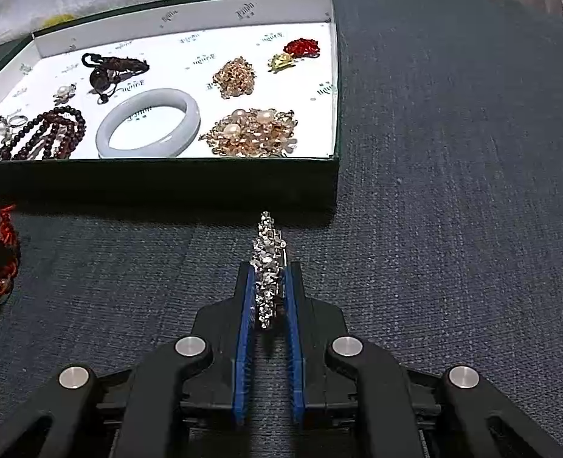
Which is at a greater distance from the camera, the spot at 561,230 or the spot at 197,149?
spot at 197,149
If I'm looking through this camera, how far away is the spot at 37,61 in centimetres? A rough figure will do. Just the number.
33
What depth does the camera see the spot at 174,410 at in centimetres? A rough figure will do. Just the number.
6
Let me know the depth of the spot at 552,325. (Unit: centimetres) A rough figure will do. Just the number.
13
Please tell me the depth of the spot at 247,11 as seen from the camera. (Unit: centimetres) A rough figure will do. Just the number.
29
